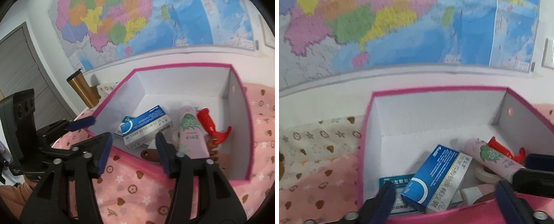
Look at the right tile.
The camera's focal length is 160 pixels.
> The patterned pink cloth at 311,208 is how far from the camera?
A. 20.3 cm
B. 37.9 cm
A
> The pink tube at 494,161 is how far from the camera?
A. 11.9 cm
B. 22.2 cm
B
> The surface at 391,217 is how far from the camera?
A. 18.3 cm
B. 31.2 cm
A
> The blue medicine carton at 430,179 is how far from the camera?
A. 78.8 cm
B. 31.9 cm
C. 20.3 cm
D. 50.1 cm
C
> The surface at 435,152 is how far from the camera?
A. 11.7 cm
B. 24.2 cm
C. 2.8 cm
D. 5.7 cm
B
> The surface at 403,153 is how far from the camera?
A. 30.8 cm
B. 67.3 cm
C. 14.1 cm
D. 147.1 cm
A
